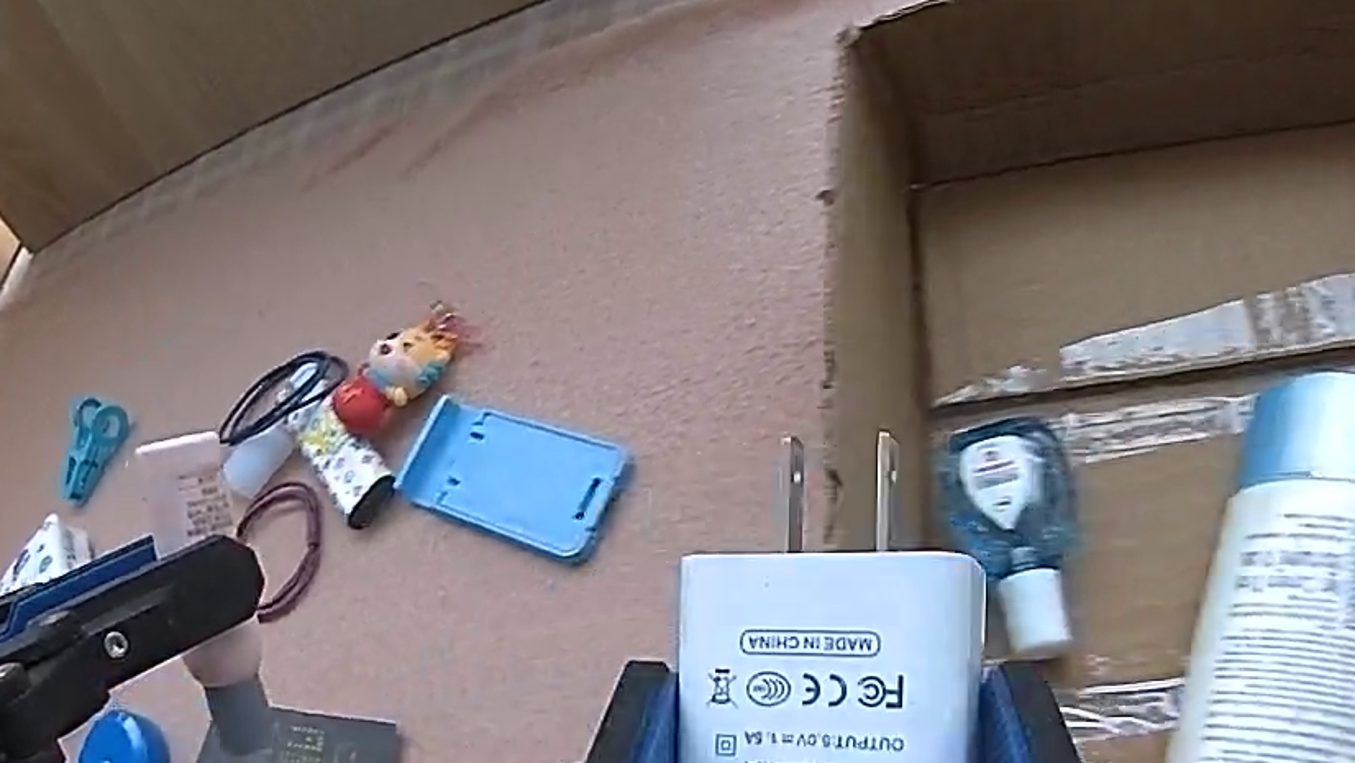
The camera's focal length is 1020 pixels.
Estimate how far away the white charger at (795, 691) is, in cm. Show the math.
Physical size ≈ 3.4 cm
Edge pixels: (678, 688), (976, 697)
Size in pixels = √((976 - 678)² + (697 - 688)²) = 298 px
Depth = focal length × physical size / size in pixels = 1020 × 3.4 / 298 = 11.6 cm
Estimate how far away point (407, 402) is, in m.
0.331
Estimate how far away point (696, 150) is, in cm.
34.7
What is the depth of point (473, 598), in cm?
28.3
